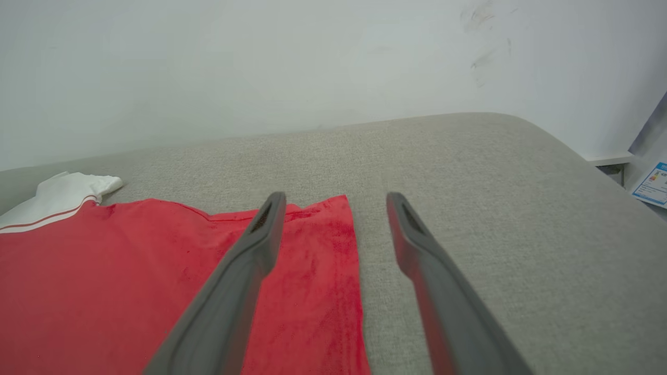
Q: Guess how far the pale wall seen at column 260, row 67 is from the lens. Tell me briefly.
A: Around 503 mm.
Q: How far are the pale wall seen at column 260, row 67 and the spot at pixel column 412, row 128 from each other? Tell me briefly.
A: ~330 mm
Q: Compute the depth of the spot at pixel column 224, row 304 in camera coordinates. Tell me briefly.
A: It's about 63 mm away.
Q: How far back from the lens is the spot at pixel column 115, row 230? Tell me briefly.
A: The depth is 240 mm.
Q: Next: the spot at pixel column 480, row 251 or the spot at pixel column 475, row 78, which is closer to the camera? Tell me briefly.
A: The spot at pixel column 480, row 251 is in front.
